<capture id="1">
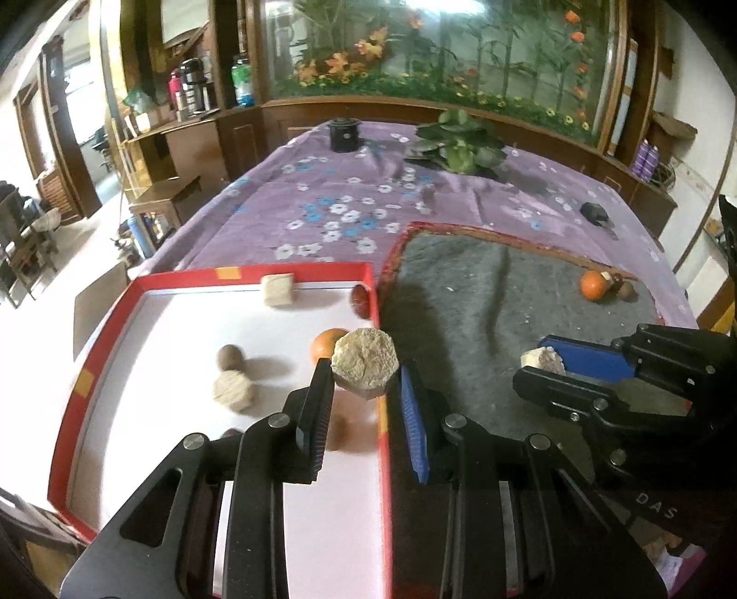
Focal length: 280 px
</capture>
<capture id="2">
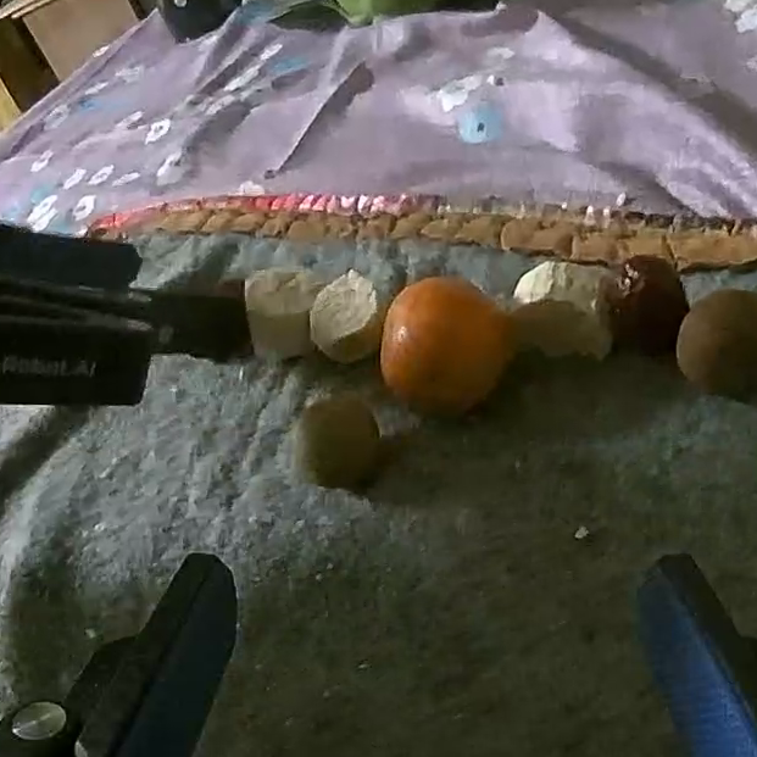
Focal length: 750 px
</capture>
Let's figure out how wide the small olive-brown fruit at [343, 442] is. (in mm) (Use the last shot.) 23 millimeters
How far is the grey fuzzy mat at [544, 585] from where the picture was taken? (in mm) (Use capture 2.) 157 millimeters
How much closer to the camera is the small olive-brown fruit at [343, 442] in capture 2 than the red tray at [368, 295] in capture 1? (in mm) 43 millimeters
